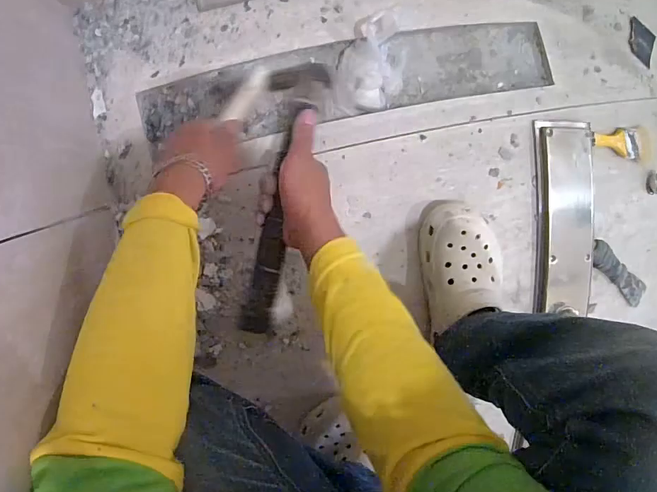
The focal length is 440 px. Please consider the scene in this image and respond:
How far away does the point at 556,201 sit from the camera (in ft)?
1.90

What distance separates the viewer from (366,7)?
53.2 centimetres

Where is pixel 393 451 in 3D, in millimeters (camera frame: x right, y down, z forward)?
(56, 161, 320)

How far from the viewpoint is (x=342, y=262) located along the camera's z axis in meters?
0.40

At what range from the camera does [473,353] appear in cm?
43.4

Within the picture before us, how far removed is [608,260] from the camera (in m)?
0.63

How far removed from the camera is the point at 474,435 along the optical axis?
0.981 feet

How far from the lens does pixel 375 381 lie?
34.3cm

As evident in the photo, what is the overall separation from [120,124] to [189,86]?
4.21 inches

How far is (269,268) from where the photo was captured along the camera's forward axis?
47.9cm

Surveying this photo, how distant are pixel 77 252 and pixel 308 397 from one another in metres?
0.38

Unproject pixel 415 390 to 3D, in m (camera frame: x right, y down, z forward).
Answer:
(0.073, 0.115, 0.338)

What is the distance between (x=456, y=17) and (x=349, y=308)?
17.81 inches

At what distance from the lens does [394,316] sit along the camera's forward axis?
15.09 inches

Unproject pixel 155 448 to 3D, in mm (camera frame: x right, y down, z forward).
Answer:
(-114, 139, 259)

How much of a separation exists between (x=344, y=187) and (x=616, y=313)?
563mm

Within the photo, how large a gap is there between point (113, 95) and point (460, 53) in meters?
0.50
